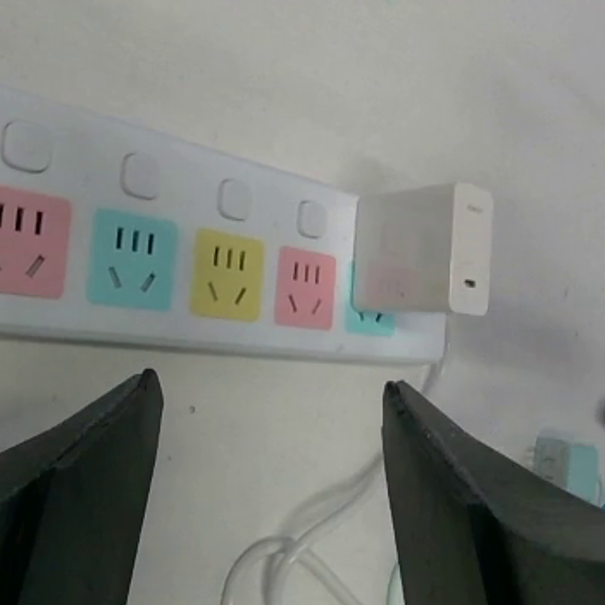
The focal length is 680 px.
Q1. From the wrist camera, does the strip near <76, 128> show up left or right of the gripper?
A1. left

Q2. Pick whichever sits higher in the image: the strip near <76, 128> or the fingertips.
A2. the strip near <76, 128>

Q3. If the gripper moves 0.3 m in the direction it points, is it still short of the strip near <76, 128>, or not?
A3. nope

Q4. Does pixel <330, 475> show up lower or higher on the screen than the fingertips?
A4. lower

